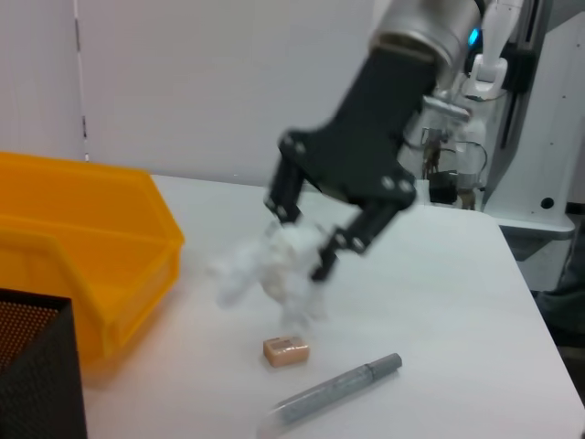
Comparing the spot at (38,216) with the spot at (555,293), the object at greater depth is the spot at (555,293).
Between the spot at (232,330) and the spot at (573,358), the distance is 144.7 centimetres.
Measured from the camera, the spot at (573,358) is 160.3 centimetres away.
In this image, the depth of the spot at (351,120) is roughly 36.1 centimetres.
From where the picture was taken, the spot at (232,330) is about 48.3 centimetres away.
The camera is separated from the spot at (94,127) by 82.7 centimetres.
The depth of the spot at (158,411) is 39.1 centimetres.
